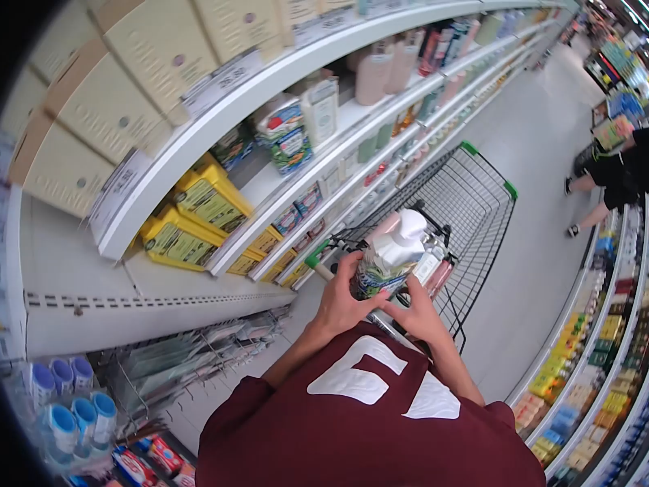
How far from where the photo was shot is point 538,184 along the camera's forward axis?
168.7cm

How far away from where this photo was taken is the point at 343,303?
1.248 feet

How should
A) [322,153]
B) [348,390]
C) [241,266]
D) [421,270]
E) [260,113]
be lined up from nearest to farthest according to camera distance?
[348,390], [260,113], [322,153], [241,266], [421,270]

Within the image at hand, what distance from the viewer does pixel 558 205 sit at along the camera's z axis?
1616 mm

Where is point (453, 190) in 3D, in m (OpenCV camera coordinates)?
(0.648, -0.276, 1.120)

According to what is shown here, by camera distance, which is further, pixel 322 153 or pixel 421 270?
pixel 421 270

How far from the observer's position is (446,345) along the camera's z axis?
364mm

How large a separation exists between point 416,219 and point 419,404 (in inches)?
9.59

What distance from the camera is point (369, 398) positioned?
248mm

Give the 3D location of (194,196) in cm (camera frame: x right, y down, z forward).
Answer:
(-20.7, -7.3, 34.8)

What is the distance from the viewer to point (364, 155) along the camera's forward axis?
0.809m

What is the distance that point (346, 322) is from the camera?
15.07 inches

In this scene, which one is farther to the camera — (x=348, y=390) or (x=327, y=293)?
(x=327, y=293)

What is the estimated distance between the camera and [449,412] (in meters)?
0.223

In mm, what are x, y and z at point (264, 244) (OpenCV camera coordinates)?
(-178, 2, 725)

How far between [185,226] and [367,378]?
362 mm

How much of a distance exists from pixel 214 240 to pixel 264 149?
0.227m

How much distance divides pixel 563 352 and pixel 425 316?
1.820m

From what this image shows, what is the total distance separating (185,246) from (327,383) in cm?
32.9

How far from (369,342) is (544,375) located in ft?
5.922

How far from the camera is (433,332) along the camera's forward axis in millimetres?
370

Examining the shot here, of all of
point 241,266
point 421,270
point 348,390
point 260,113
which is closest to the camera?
point 348,390
